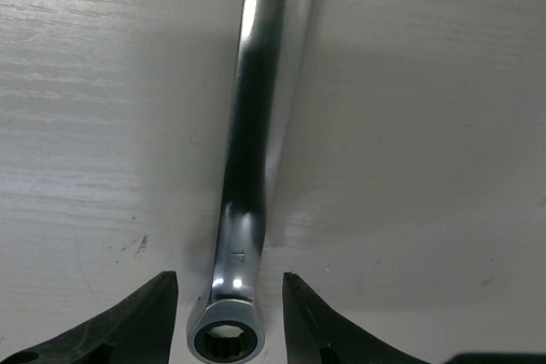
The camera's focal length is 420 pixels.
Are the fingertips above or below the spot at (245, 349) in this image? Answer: above
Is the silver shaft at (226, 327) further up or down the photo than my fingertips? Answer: down
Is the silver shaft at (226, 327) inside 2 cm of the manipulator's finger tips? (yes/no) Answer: no
